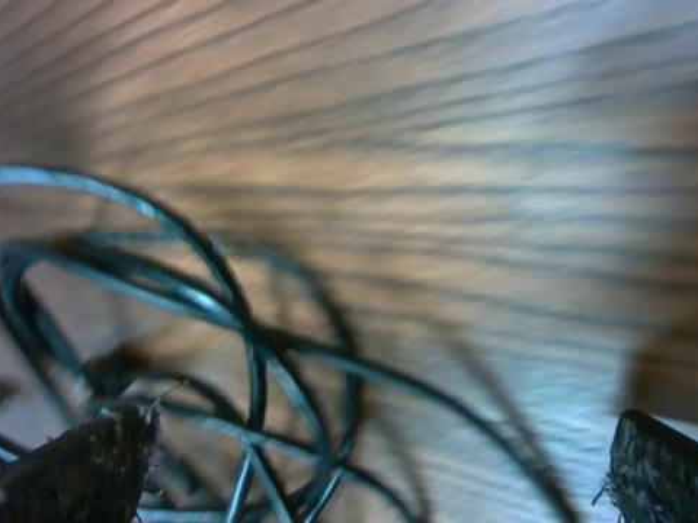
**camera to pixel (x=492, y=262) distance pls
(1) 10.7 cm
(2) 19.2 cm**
(1) 10.7 cm

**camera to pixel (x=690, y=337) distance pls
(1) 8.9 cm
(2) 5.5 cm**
(1) 8.9 cm

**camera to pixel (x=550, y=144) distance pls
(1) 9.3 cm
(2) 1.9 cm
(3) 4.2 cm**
(1) 9.3 cm

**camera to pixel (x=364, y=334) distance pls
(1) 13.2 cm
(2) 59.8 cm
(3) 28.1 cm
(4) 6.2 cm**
(1) 13.2 cm

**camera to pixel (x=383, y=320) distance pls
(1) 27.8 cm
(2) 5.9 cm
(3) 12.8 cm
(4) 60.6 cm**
(3) 12.8 cm

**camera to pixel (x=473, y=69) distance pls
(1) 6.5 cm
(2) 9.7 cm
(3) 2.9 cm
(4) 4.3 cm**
(2) 9.7 cm

